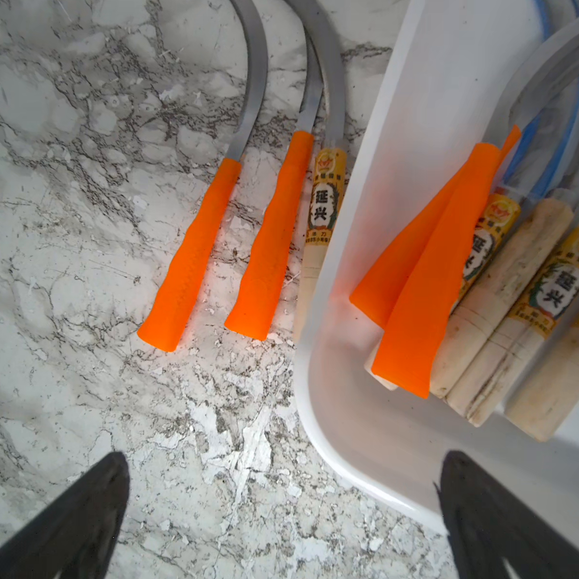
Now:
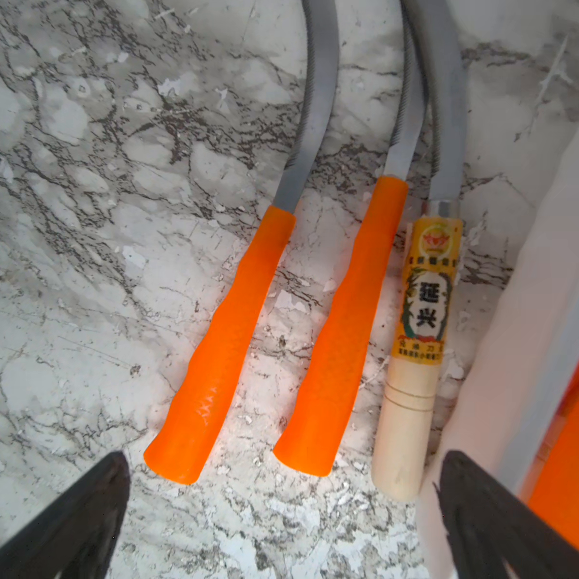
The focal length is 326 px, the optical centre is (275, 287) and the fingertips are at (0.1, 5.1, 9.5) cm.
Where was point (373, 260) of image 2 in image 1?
[291, 186]
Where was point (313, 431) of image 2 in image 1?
[249, 302]
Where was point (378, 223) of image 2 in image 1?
[293, 161]
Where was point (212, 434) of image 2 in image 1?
[184, 316]
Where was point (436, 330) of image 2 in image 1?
[327, 221]
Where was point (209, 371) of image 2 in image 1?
[180, 267]
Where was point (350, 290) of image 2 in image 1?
[275, 206]
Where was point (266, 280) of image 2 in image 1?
[222, 208]
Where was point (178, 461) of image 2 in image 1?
[159, 332]
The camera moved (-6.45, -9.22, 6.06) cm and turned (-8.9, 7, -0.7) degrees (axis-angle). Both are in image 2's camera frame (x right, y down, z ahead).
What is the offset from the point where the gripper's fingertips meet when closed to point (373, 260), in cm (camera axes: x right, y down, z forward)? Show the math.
Match in image 1: (291, 186)
Lens distortion: small
With the camera's turn undone = (291, 186) rotated by (8.9, -7, 0.7) degrees = (252, 127)
Parallax in y = 127 − 260 = -133 px
Pixels from centre = 127 − 287 = -160 px
Depth = (focal length × move down − pixels from centre × move ahead) ÷ parallax = (326 × (-9.22) − (-160) × 6.06) ÷ (-133) = (-3005.72 − (-969.6)) ÷ (-133) = -2036.12 ÷ (-133) = 15.3 cm
Right of the camera = (x − centre x) × depth ÷ focal length = (373 − 275) × 15.3 ÷ 326 = 4.6 cm
Down from the camera = (y − centre y) × depth ÷ focal length = (260 − 287) × 15.3 ÷ 326 = -1.3 cm
From the fingertips = (right, down, depth) − fingertips = (4.6, -1.3, 15.3) − (0.1, 5.1, 9.5) = (4.5, -6.4, 5.8) cm
Between the fingers? no
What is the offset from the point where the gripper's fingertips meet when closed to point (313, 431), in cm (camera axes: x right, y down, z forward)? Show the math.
Match in image 1: (249, 302)
Lens distortion: small
With the camera's turn undone = (249, 302) rotated by (8.9, -7, 0.7) degrees = (208, 250)
Parallax in y = 250 − 431 = -181 px
Pixels from centre = 250 − 287 = -37 px
Depth = (focal length × move down − pixels from centre × move ahead) ÷ parallax = (326 × (-9.22) − (-37) × 6.06) ÷ (-181) = (-3005.72 − (-224.22)) ÷ (-181) = -2781.5 ÷ (-181) = 15.4 cm
Right of the camera ≈ 1.8 cm
Down from the camera ≈ 6.4 cm
From the fingertips = (right, down, depth) − fingertips = (1.8, 6.4, 15.4) − (0.1, 5.1, 9.5) = (1.7, 1.3, 5.9) cm
Between the fingers? no
